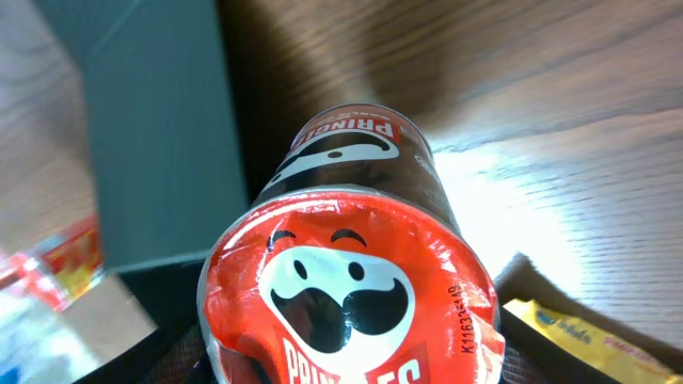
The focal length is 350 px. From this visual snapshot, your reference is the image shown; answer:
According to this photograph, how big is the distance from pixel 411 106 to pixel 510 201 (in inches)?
2.97

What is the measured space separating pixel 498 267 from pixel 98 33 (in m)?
0.34

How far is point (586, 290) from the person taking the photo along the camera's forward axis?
0.638 feet

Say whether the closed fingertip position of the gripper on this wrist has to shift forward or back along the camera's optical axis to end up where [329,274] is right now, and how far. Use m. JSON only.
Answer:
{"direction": "back", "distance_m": 0.023}

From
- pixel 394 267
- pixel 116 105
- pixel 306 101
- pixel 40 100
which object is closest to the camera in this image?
pixel 394 267

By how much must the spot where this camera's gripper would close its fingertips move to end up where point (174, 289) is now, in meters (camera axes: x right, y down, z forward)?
(-0.152, 0.057, 0.225)

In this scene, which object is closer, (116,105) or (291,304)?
(291,304)

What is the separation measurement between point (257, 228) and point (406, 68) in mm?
139

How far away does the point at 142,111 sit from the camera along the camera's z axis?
24.5 cm

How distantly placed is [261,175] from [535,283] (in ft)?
0.65

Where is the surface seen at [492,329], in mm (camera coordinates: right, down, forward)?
(31, 28, 68)

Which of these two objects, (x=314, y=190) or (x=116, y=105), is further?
(x=116, y=105)

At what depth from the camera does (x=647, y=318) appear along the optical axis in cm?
18.7

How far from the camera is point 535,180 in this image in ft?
0.59

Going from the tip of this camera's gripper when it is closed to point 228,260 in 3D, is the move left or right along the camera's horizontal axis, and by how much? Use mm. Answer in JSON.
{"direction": "left", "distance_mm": 23}

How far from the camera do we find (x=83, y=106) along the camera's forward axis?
0.33 meters

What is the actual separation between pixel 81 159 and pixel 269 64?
11.69 inches

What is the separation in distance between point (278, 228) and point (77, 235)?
14.84 inches

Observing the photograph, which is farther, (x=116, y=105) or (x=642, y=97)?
(x=116, y=105)

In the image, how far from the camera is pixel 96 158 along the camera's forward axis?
294mm

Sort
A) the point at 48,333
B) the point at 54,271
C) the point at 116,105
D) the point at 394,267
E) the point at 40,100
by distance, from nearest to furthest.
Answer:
1. the point at 394,267
2. the point at 116,105
3. the point at 54,271
4. the point at 40,100
5. the point at 48,333

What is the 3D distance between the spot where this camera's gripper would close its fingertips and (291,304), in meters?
0.03

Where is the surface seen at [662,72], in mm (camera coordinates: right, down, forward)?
(129, -47, 137)

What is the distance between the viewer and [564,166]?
0.557ft

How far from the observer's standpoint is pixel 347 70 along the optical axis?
0.20 metres

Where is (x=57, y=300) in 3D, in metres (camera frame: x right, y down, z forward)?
(-0.274, 0.107, 0.334)

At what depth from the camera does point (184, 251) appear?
220 millimetres
